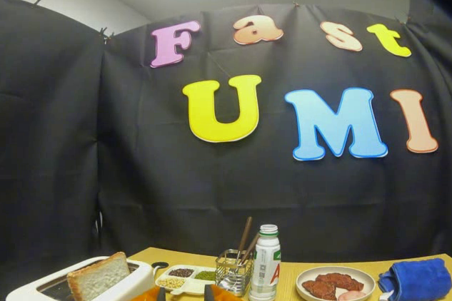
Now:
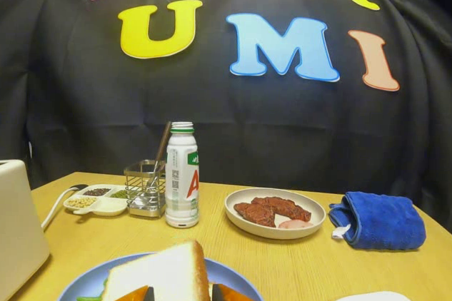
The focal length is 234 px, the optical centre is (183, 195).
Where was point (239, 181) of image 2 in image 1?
[303, 258]
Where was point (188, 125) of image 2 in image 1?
[273, 230]
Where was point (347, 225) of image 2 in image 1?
[391, 291]
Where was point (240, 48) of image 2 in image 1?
[301, 131]
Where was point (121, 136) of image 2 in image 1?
[196, 217]
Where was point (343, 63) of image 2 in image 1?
[389, 132]
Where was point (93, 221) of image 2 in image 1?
[185, 299]
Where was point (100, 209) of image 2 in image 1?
[190, 289]
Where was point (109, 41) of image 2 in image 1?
[178, 119]
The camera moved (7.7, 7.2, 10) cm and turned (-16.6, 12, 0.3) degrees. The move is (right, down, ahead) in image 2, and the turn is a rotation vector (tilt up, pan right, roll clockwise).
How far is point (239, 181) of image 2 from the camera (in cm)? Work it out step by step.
In image 1: (303, 258)
Lens distortion: too large to triangulate
Depth by eye ≈ 73.8 cm
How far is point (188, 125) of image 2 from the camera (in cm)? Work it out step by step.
In image 1: (273, 230)
Lens distortion: too large to triangulate
Depth by eye ≈ 38.2 cm
